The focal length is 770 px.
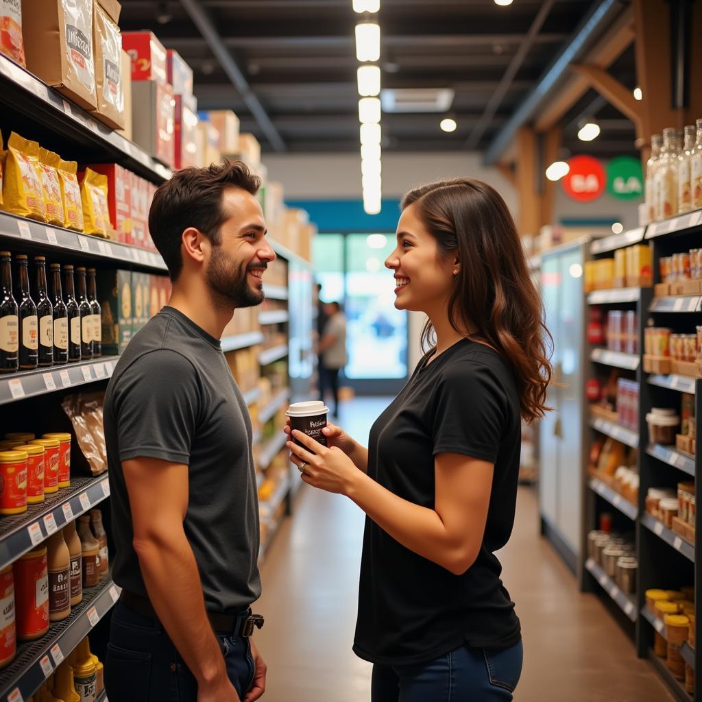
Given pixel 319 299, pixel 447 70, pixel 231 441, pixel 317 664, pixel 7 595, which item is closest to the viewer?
pixel 231 441

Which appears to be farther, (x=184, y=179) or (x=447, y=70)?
(x=447, y=70)

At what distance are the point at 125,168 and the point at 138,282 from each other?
47cm

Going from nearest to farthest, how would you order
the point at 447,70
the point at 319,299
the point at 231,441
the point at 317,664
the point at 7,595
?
the point at 231,441, the point at 7,595, the point at 317,664, the point at 447,70, the point at 319,299

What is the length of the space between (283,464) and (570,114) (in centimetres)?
806

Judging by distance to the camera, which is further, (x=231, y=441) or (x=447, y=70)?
(x=447, y=70)

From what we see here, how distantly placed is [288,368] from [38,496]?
18.5 ft

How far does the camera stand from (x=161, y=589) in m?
1.59

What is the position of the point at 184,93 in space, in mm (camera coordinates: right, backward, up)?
(-827, -3850, 1281)

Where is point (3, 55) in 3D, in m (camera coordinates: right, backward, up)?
(-0.83, -1.84, 0.70)

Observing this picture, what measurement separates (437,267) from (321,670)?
281 centimetres

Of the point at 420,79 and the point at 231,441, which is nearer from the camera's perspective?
the point at 231,441

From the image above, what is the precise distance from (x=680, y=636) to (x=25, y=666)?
2865mm

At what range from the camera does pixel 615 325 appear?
15.2 ft

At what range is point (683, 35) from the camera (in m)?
5.91

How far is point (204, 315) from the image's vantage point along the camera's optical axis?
6.15ft

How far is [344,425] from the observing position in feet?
39.1

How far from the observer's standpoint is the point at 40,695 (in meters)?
2.45

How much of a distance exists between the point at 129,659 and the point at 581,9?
841cm

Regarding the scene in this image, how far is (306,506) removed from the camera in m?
7.59

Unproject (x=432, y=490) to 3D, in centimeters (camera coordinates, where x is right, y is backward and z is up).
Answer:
(18, -173, -31)

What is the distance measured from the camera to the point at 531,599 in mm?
4883

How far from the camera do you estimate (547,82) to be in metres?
9.48
